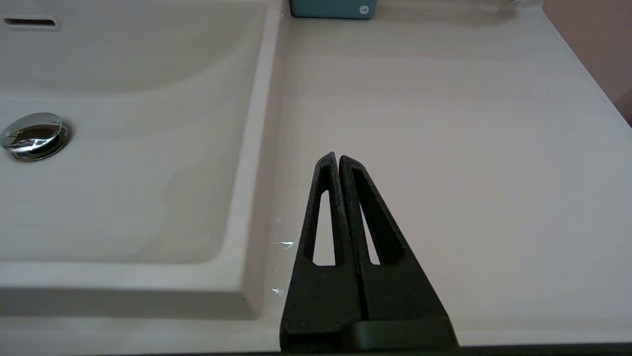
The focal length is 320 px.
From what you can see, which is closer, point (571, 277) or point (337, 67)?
point (571, 277)

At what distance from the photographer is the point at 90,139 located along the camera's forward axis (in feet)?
1.264

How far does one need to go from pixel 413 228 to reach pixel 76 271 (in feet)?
0.796

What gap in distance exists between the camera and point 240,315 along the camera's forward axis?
0.227 meters

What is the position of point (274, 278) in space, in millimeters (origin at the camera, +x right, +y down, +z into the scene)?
(-33, 78, 249)

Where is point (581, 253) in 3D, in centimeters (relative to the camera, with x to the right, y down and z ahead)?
(21.6, 6.0, 25.7)

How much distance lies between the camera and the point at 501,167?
303 mm

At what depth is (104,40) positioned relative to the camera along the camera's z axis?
38.4 centimetres

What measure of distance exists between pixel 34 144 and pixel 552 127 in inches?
22.81

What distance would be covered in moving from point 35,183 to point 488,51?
55.8 cm

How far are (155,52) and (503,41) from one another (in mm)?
446

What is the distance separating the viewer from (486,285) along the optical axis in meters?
0.243

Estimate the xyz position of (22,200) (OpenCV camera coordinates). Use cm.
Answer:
(-31.2, 2.3, 33.4)

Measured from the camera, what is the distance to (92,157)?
0.368 meters

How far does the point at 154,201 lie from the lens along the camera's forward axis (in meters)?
0.324

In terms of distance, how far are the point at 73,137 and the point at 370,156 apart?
0.362 metres

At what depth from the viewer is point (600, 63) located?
39.4cm

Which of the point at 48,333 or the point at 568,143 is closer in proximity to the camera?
the point at 48,333

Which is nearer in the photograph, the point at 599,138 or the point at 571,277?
the point at 571,277

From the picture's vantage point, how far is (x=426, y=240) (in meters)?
0.263

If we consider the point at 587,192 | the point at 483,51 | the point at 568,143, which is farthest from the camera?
the point at 483,51

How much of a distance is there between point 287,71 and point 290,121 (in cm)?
7.9

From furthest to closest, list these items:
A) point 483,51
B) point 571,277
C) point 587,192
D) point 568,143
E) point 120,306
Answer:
point 483,51, point 568,143, point 587,192, point 571,277, point 120,306
